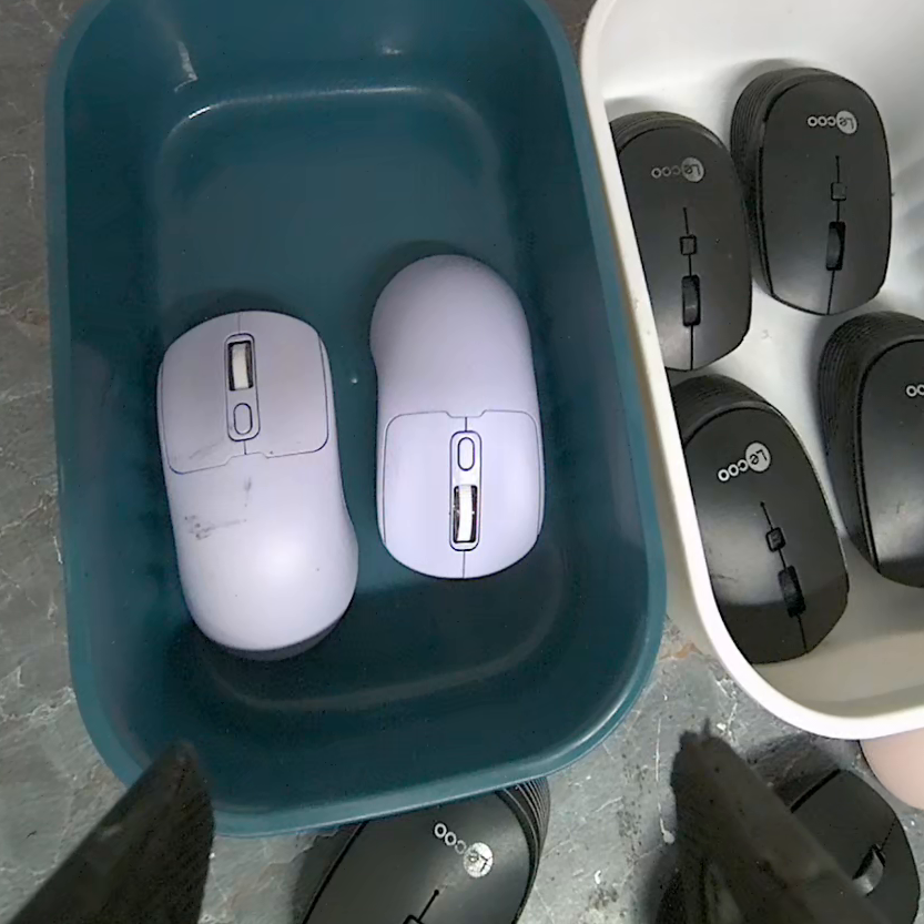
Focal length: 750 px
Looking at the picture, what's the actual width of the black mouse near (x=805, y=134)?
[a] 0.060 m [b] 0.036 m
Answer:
a
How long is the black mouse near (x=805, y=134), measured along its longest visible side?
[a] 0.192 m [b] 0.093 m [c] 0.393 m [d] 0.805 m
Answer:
b
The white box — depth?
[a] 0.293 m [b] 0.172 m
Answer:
a
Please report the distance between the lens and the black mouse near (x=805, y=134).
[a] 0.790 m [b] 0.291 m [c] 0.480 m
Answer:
b
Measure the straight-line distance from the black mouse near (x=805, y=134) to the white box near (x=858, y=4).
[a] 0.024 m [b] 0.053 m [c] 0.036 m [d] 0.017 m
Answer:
b
